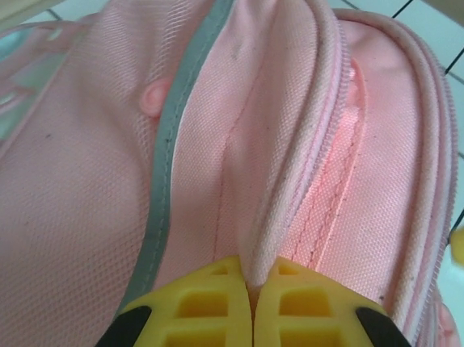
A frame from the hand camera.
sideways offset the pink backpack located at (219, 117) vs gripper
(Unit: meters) left by 0.013
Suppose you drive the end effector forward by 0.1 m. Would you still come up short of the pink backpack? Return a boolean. False
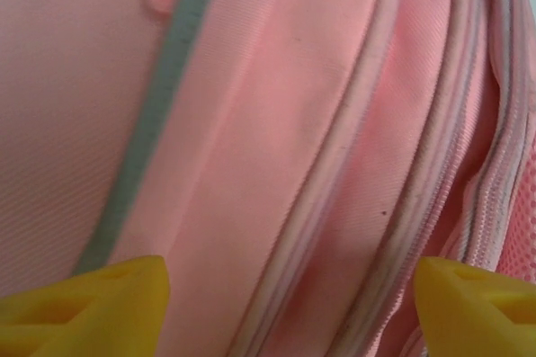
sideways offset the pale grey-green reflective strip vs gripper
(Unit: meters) left by 0.030
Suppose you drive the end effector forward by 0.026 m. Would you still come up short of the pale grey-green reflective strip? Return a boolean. True
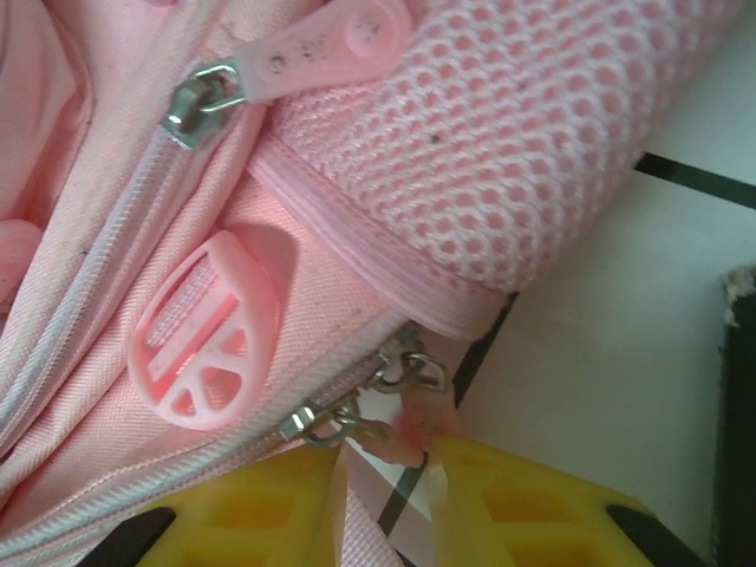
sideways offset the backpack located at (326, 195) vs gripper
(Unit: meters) left by 0.010
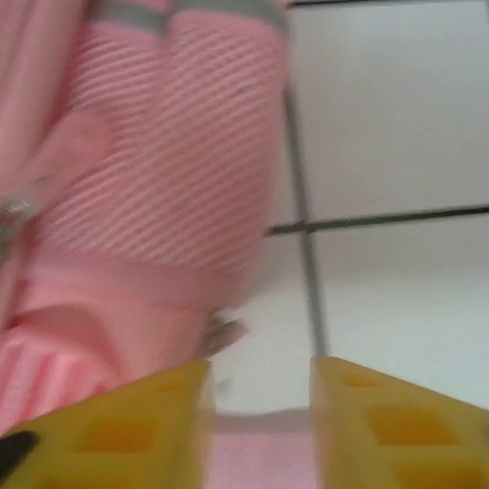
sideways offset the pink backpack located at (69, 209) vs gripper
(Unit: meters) left by 0.051
